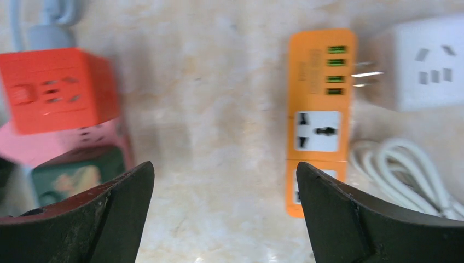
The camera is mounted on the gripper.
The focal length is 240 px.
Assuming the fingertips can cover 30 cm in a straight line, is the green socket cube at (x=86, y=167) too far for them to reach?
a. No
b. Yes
a

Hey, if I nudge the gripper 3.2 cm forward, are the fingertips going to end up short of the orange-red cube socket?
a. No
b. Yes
b

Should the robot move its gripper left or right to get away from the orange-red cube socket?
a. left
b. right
b

